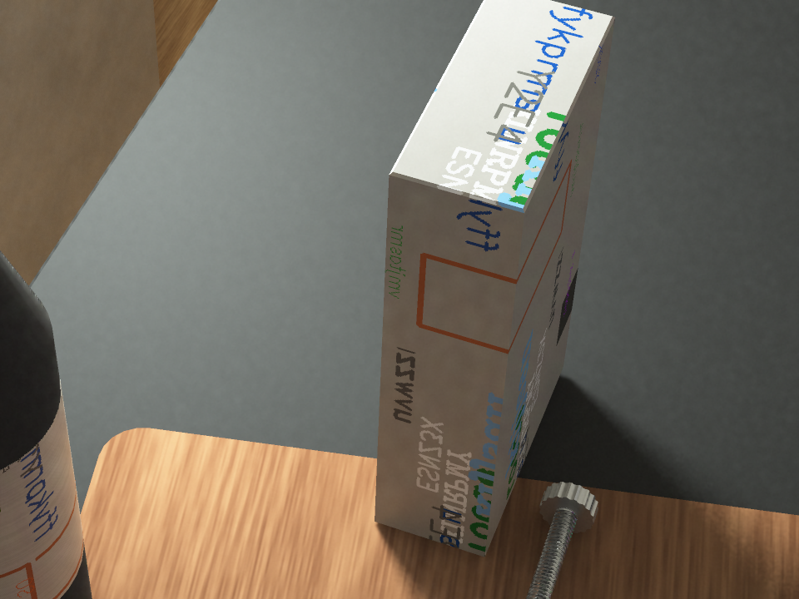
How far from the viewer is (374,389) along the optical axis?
0.71m

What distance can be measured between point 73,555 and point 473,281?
149 millimetres

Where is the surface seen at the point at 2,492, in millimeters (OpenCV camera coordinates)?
(-110, 54, 541)

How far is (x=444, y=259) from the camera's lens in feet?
1.84

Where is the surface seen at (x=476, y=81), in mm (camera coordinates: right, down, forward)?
(23, -64, 571)

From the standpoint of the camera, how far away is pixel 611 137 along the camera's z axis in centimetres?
80.4

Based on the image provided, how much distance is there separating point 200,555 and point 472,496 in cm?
9.5

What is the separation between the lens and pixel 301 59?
831mm

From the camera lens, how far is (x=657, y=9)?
861 millimetres

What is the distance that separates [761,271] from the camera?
0.76 m

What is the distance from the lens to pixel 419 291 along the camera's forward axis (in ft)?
1.89

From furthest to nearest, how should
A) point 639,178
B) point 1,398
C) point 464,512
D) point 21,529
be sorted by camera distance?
point 639,178 > point 464,512 > point 21,529 > point 1,398

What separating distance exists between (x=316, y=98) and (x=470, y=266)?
27.1 cm

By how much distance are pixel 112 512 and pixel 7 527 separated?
114mm

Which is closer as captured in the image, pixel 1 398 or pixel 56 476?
pixel 1 398

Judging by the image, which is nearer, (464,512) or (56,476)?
(56,476)

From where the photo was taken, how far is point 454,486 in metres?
0.64
